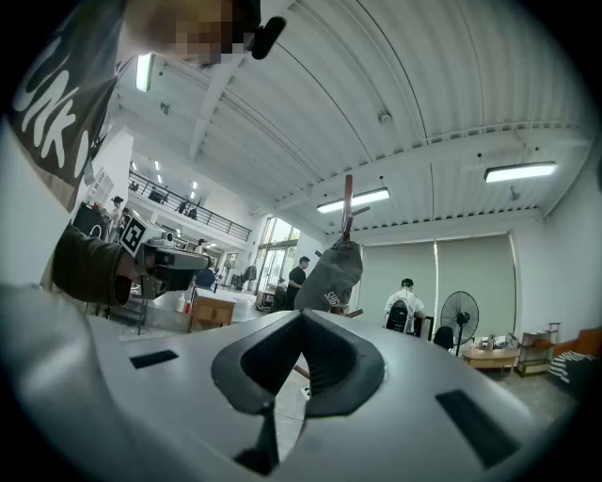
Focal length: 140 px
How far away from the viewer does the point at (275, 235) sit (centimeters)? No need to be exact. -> 558 cm from the camera.
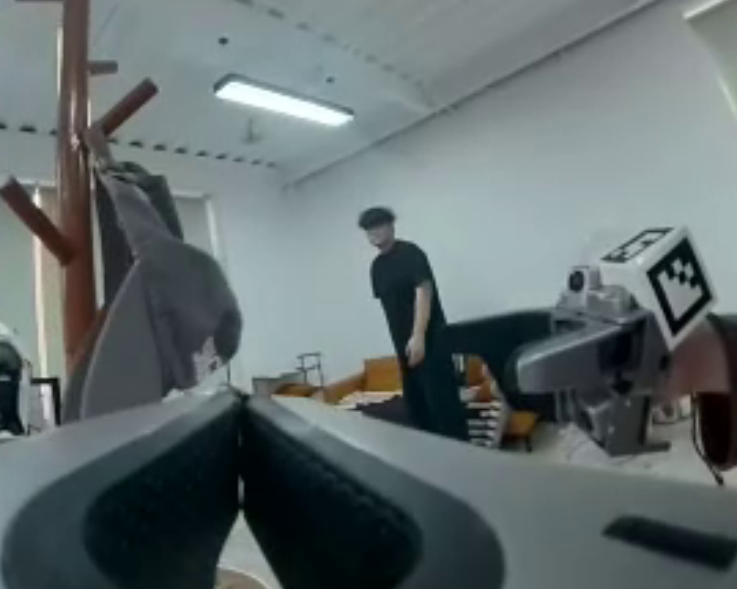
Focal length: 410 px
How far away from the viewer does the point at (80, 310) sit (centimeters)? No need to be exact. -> 30 cm from the camera.
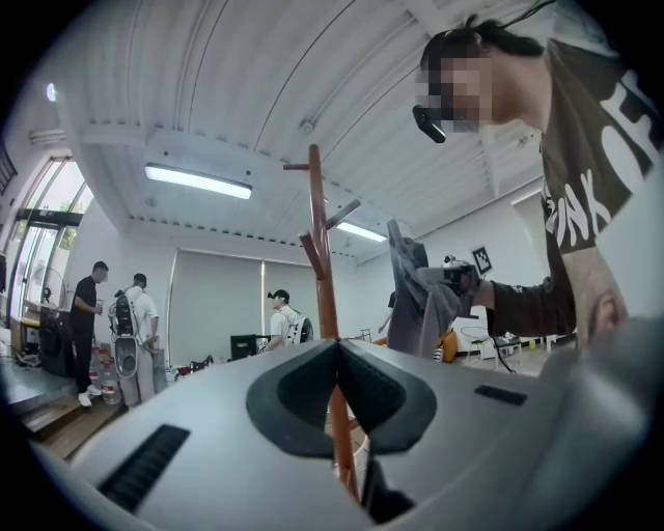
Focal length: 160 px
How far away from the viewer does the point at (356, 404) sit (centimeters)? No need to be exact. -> 8 cm from the camera.
